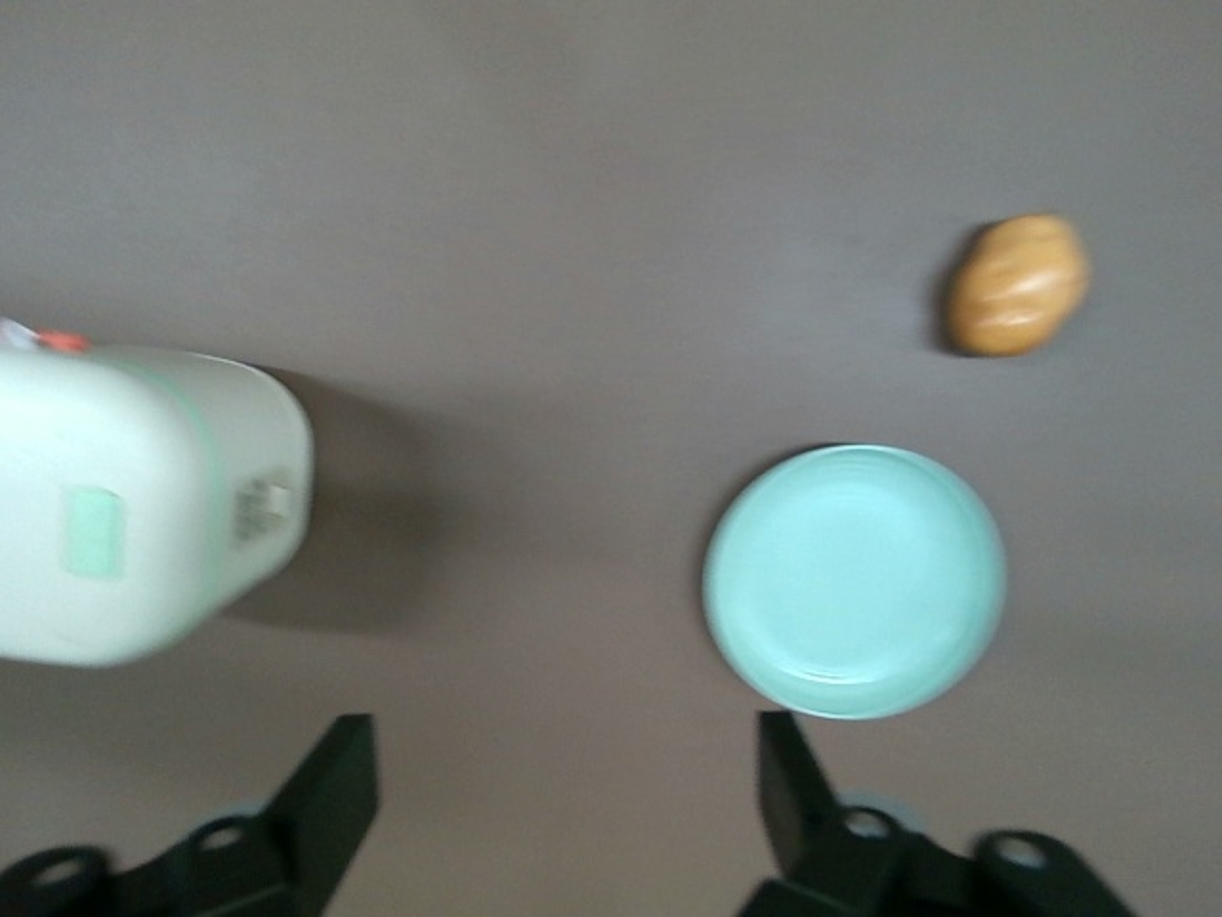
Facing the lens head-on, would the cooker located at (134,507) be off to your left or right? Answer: Right.
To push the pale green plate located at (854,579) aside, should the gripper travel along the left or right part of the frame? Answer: Right.
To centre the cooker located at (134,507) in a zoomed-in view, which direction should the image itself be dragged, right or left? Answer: Right.
